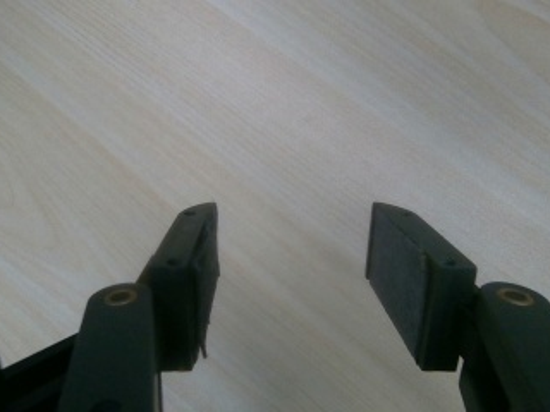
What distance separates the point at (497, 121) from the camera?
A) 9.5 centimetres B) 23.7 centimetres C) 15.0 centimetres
C

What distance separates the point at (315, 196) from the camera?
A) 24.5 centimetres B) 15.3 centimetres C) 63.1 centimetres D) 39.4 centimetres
B

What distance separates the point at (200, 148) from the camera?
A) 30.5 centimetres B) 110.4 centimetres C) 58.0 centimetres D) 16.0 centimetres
D

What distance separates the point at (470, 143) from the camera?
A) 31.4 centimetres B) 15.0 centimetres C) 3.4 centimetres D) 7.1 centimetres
B

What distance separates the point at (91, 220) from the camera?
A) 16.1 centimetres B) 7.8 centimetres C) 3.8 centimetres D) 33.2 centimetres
A

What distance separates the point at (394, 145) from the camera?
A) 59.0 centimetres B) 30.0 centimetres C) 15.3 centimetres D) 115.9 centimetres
C

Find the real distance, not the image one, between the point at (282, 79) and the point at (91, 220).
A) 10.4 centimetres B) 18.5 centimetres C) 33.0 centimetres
A

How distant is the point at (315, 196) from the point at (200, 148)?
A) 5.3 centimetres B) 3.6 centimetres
A

